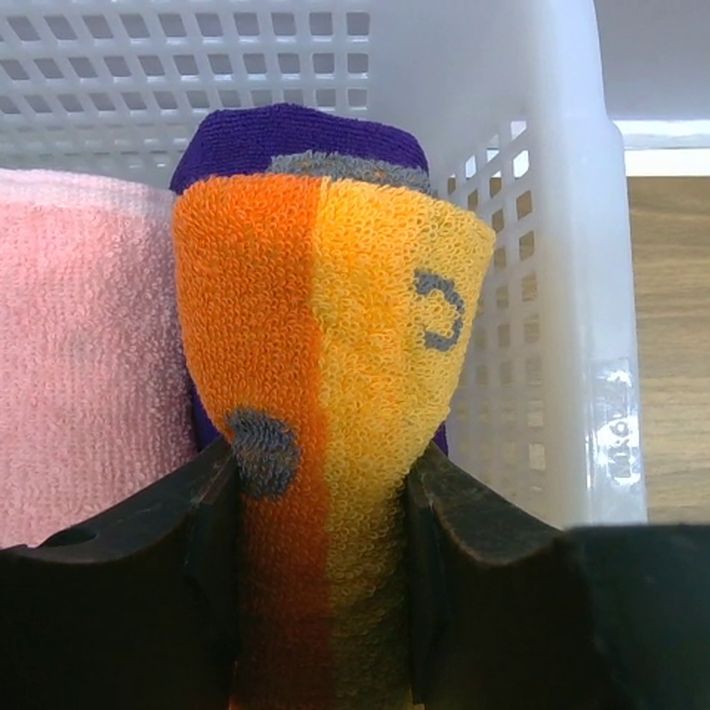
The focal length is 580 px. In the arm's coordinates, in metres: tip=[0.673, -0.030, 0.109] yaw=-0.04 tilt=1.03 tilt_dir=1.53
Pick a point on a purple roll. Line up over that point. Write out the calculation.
Purple roll: pixel (295, 136)
Spot straight below the gripper: (329, 426)
Error right in the picture ≈ -0.009 m
Error up in the picture ≈ 0.078 m
Picture right, in the arm's axes = (cos(yaw), sin(yaw)) = (cos(-0.04), sin(-0.04)) = (0.999, -0.040)
Picture up, in the arm's axes = (-sin(yaw), cos(yaw)) = (0.040, 0.999)
Move = error right × picture right + error up × picture up = -0.009 × (0.999, -0.040) + 0.078 × (0.040, 0.999) = (-0.006, 0.078) m
Goal = tip + move = (0.673, -0.030) + (-0.006, 0.078) = (0.667, 0.048) m
Distance to move = √((-0.006)² + 0.078²) = 0.078 m
Already lined up (within 0.02 m)? 0.078 ≥ 0.02, so no
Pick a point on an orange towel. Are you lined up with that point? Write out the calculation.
Orange towel: pixel (318, 326)
Spot straight below the gripper: (329, 426)
Error right in the picture ≈ 0.000 m
Error up in the picture ≈ 0.014 m
Picture right, in the arm's axes = (cos(yaw), sin(yaw)) = (cos(-0.04), sin(-0.04)) = (0.999, -0.040)
Picture up, in the arm's axes = (-sin(yaw), cos(yaw)) = (0.040, 0.999)
Move = error right × picture right + error up × picture up = 0.000 × (0.999, -0.040) + 0.014 × (0.040, 0.999) = (0.001, 0.014) m
Goal = tip + move = (0.673, -0.030) + (0.001, 0.014) = (0.674, -0.016) m
Distance to move = √(0.001² + 0.014²) = 0.014 m
Lined up (within 0.02 m)? 0.014 < 0.02, so yes
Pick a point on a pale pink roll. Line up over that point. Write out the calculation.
Pale pink roll: pixel (36, 342)
Spot straight below the gripper: (329, 426)
Error right in the picture ≈ -0.074 m
Error up in the picture ≈ 0.021 m
Picture right, in the arm's axes = (cos(yaw), sin(yaw)) = (cos(-0.04), sin(-0.04)) = (0.999, -0.040)
Picture up, in the arm's axes = (-sin(yaw), cos(yaw)) = (0.040, 0.999)
Move = error right × picture right + error up × picture up = -0.074 × (0.999, -0.040) + 0.021 × (0.040, 0.999) = (-0.073, 0.024) m
Goal = tip + move = (0.673, -0.030) + (-0.073, 0.024) = (0.600, -0.006) m
Distance to move = √((-0.073)² + 0.024²) = 0.077 m
Already lined up (within 0.02 m)? 0.077 ≥ 0.02, so no
